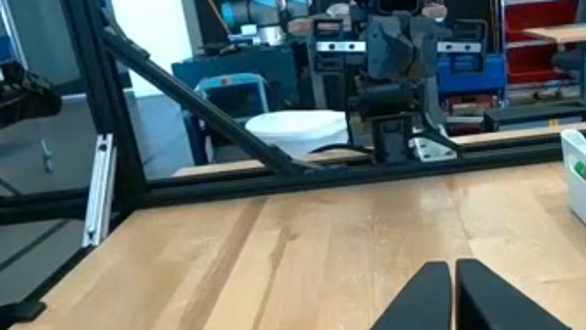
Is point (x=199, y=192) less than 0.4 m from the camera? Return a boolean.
false
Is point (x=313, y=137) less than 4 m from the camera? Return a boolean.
true
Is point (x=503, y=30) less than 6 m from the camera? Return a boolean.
true
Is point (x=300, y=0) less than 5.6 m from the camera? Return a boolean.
true
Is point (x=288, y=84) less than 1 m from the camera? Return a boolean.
false
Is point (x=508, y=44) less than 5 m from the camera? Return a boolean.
true
